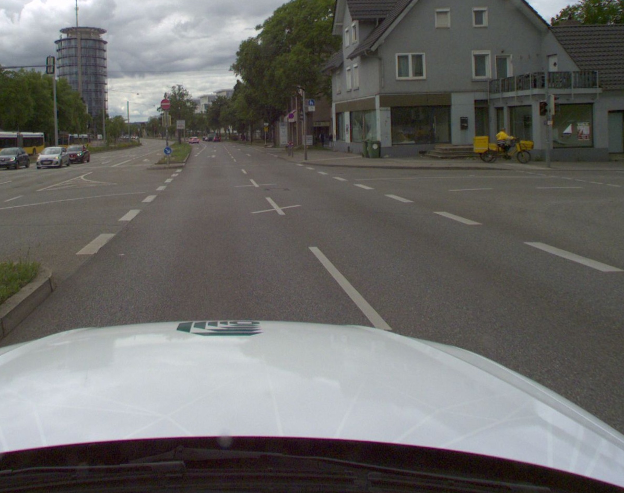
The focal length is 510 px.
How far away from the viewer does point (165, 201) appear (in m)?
12.3

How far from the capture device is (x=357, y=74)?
32.9m

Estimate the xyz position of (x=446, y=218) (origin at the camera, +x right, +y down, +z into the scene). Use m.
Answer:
(2.33, -0.57, 9.94)

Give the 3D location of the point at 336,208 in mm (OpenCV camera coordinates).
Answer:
(449, -823, 11075)

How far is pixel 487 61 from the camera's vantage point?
97.2 ft

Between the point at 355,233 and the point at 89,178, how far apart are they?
1660 cm

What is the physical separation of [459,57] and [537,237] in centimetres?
2390

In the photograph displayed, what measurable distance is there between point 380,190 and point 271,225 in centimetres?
616

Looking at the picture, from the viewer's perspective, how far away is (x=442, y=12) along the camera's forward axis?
28518 millimetres

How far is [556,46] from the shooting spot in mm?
29179

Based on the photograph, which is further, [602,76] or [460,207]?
[602,76]

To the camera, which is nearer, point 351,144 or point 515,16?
point 515,16

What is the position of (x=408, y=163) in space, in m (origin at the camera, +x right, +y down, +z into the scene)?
(4.30, -3.88, 24.58)

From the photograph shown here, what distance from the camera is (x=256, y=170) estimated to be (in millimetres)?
23267

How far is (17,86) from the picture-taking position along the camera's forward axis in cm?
6384

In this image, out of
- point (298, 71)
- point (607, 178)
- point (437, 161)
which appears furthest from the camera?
point (298, 71)

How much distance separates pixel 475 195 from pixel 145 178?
12345mm

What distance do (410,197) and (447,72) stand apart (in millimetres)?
18943

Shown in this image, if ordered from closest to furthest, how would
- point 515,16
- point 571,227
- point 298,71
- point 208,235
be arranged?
point 208,235 → point 571,227 → point 515,16 → point 298,71

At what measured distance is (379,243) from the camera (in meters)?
7.67

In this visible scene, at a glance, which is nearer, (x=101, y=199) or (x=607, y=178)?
(x=101, y=199)

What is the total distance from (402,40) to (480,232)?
22.9m

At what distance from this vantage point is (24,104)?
65007 mm
